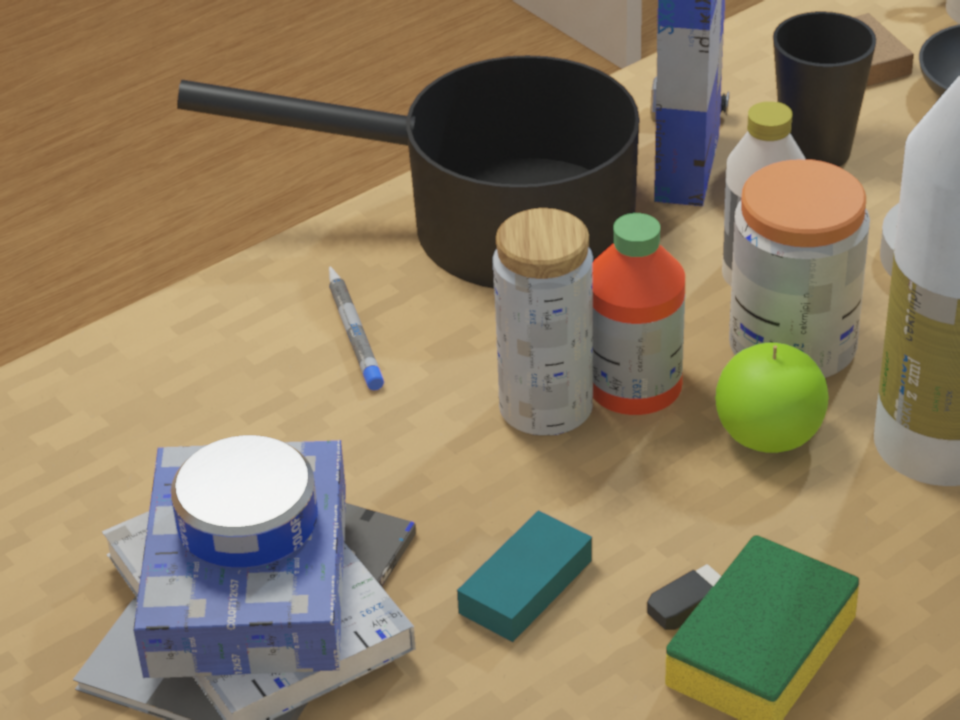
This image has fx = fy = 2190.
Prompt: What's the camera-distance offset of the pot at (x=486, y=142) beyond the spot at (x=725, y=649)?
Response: 0.42 m

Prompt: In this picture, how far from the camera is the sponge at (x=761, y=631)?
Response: 1.29 m

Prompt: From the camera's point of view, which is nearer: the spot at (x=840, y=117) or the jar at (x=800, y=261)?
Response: the jar at (x=800, y=261)

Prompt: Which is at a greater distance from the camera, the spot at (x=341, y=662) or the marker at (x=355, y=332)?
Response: the marker at (x=355, y=332)

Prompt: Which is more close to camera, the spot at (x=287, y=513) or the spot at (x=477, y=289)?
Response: the spot at (x=287, y=513)

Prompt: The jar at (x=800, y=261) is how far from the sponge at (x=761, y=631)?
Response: 0.27 m

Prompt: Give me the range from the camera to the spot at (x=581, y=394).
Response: 1.45 m

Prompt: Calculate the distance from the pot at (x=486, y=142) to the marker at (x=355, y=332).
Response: 0.23 m

